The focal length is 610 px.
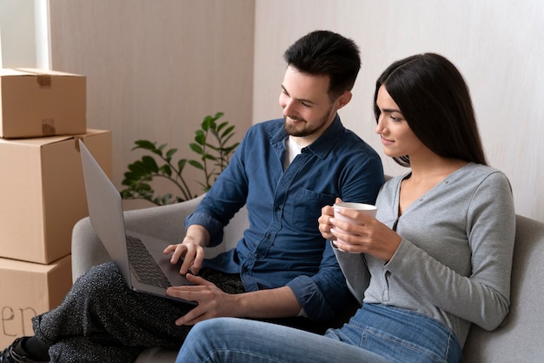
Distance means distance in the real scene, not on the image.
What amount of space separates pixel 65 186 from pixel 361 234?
119 cm

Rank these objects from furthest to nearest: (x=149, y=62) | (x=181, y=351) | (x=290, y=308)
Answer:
(x=149, y=62), (x=290, y=308), (x=181, y=351)

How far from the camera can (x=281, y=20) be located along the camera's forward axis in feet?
9.01

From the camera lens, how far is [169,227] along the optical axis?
1.90 m

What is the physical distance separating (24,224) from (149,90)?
101 centimetres

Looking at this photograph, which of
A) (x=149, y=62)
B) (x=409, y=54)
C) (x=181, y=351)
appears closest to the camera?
(x=181, y=351)

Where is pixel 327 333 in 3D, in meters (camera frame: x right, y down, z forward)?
(0.13, 0.35, 1.41)

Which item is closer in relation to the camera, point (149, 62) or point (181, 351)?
point (181, 351)

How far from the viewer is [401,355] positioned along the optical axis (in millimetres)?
1223

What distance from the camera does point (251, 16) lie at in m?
3.01

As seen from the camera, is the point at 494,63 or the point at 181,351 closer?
the point at 181,351

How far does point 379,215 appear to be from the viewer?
1436mm

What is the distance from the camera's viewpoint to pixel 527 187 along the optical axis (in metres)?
1.58

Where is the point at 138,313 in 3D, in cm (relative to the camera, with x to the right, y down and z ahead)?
(-31, 30, 140)

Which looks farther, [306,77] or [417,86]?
[306,77]

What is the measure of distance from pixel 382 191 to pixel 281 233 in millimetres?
300

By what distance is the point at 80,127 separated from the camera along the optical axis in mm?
2131

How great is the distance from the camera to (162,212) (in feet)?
6.23

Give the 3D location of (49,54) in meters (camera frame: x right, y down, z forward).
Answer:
(-0.89, -0.51, 2.44)

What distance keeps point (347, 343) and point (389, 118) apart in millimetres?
493

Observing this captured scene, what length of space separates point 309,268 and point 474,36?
0.80 meters

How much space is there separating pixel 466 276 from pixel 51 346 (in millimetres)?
961

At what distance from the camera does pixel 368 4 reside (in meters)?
2.18
